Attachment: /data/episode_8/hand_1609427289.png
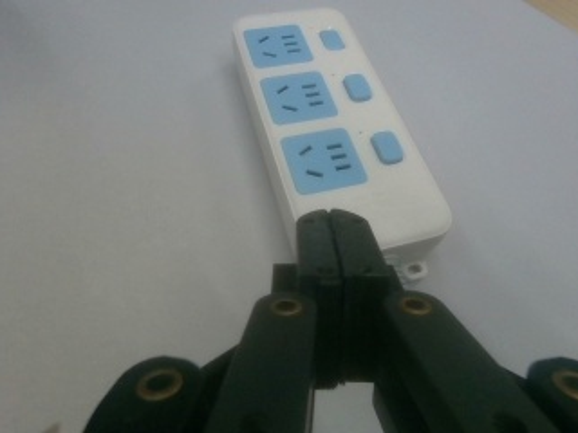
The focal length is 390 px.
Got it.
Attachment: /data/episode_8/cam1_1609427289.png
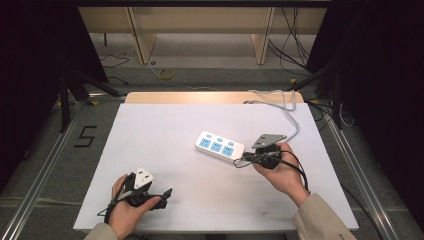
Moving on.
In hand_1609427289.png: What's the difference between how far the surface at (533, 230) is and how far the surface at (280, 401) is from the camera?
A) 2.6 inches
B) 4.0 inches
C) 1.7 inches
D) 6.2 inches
D
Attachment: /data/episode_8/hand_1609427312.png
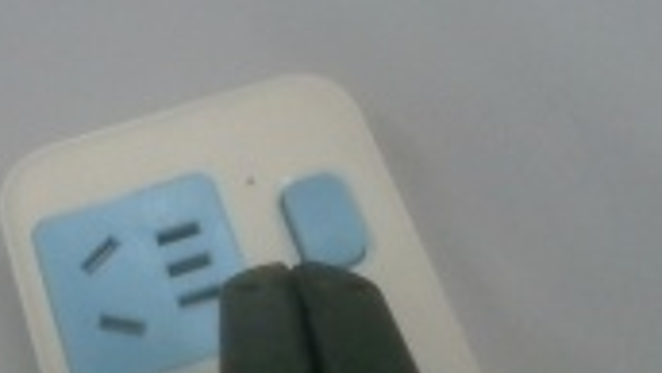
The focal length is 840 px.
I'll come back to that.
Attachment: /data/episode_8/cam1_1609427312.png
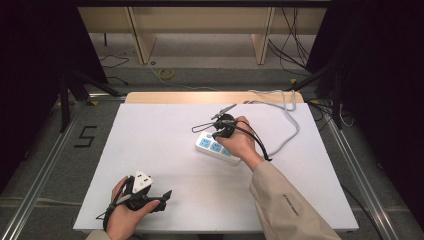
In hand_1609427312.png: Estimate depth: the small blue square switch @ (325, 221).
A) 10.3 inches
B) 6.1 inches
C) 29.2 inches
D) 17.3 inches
B
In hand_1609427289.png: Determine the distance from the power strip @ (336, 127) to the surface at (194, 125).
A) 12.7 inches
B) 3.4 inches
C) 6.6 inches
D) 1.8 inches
B
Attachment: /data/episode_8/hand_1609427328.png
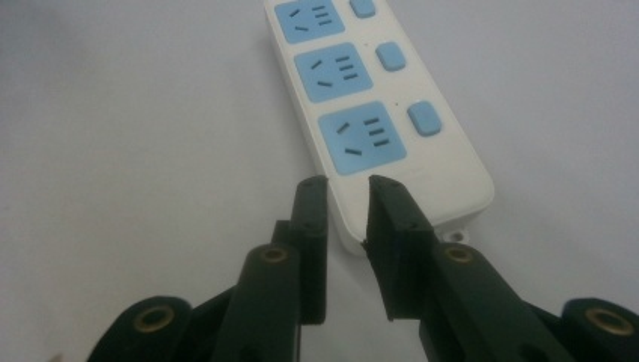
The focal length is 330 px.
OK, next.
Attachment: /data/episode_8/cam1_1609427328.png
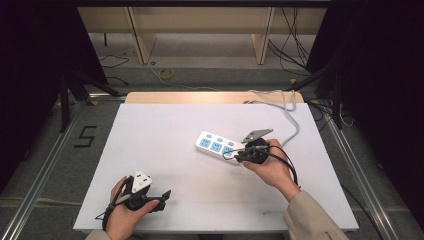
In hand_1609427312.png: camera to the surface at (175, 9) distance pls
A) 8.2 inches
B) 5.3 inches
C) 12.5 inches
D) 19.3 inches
A
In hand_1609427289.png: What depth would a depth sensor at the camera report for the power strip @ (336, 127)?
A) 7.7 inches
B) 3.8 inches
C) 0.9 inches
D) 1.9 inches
A
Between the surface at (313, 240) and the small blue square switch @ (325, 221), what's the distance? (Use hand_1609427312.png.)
0.2 inches
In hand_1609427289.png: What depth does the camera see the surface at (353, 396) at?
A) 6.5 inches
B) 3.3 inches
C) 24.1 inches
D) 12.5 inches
A
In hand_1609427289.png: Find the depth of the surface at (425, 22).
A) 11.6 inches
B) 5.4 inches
A
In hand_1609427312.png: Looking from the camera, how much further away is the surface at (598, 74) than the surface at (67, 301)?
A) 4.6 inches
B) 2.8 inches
B
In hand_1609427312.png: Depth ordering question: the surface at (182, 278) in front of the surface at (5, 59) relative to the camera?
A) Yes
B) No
A
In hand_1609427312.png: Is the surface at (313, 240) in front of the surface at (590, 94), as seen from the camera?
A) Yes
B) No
A
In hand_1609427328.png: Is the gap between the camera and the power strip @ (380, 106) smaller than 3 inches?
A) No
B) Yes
A
